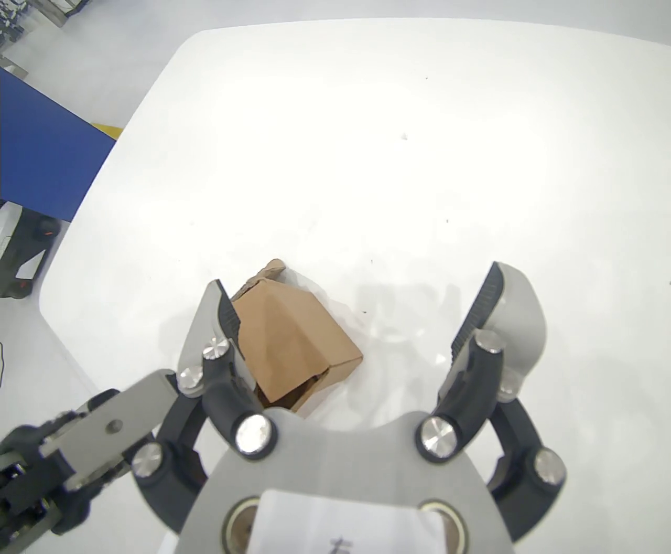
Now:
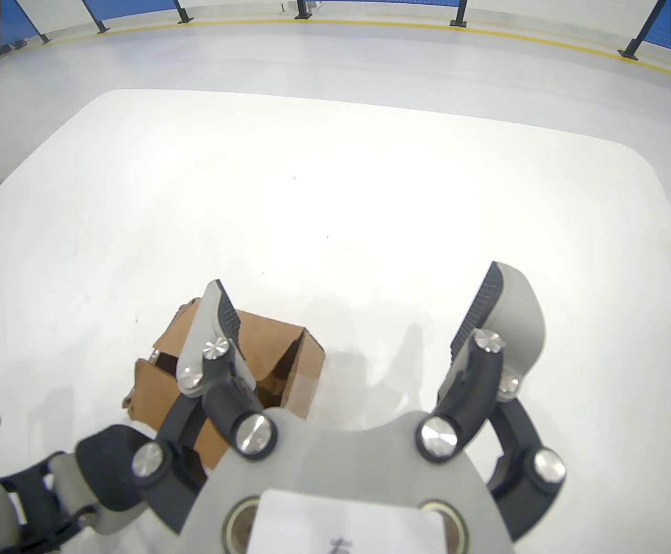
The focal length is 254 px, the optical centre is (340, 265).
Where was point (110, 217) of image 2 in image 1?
[216, 187]
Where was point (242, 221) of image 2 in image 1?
[346, 195]
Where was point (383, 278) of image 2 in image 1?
hidden
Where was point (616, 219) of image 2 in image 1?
out of view
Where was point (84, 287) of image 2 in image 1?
[203, 260]
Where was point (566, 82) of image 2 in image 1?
out of view
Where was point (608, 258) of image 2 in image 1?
out of view
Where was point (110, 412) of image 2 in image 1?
hidden
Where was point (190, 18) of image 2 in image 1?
out of view
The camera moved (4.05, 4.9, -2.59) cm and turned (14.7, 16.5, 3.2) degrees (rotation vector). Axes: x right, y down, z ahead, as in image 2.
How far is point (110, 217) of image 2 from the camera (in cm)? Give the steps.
Match in image 1: (216, 187)
Lens distortion: too large to triangulate
Estimated depth ≈ 30.3 cm
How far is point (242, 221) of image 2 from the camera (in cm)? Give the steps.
Match in image 1: (346, 195)
Lens distortion: small
Without the rotation = (346, 195) rotated by (-14.7, -16.5, -3.2) degrees = (270, 263)
Shift in y = 263 - 221 = 42 px
Pixels from centre = 263 - 265 = -2 px
Depth = (focal length × move down - pixels from centre × move ahead) / shift = (254 × 4.9 - (-2) × (-2.59)) / 42 = (1244.6 - 5.18) / 42 = 1239.42 / 42 = 29.5 cm
